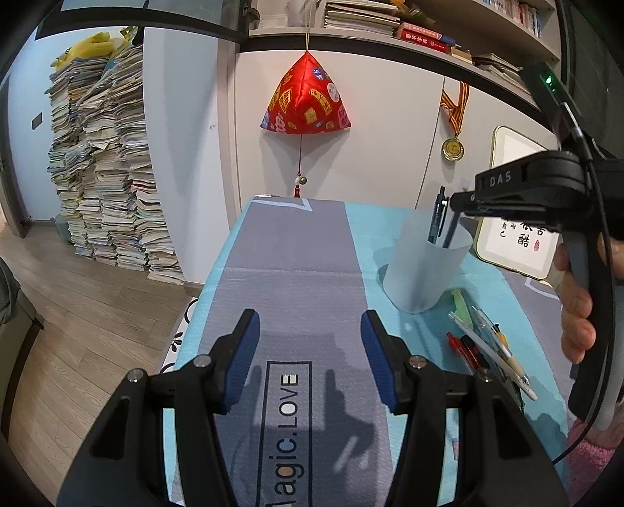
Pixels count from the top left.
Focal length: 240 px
- Who's closer to the camera, the surface at (159, 272) or the surface at (191, 118)?
- The surface at (191, 118)
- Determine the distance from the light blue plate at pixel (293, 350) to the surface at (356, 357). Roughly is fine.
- I can't spot any light blue plate.
- Can the camera see the mat right now? Reply YES or NO.
- YES
